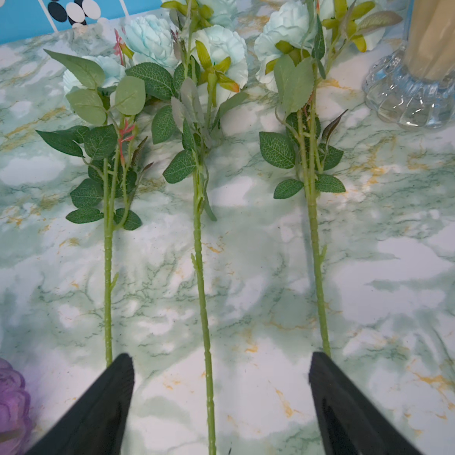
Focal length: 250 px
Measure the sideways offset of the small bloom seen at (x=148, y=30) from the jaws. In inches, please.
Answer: That's 2.7 inches to the left.
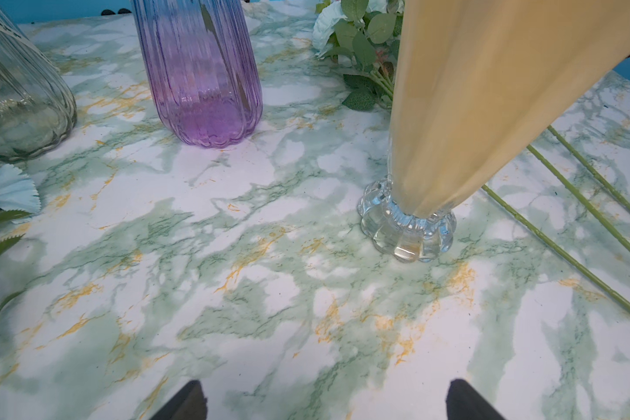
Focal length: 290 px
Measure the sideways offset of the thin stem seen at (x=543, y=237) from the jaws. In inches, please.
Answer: That's 8.5 inches to the right.
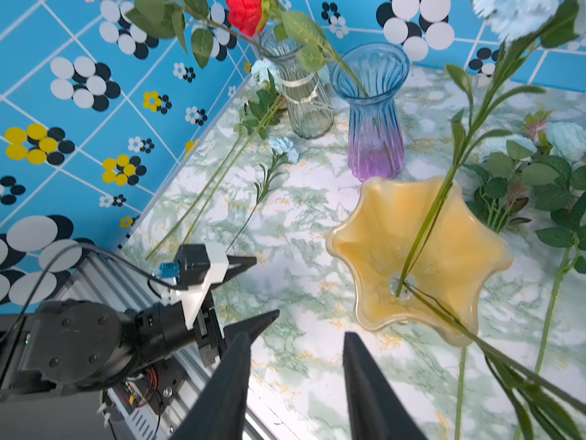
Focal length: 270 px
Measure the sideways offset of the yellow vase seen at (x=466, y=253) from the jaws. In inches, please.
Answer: That's 6.4 inches to the right.
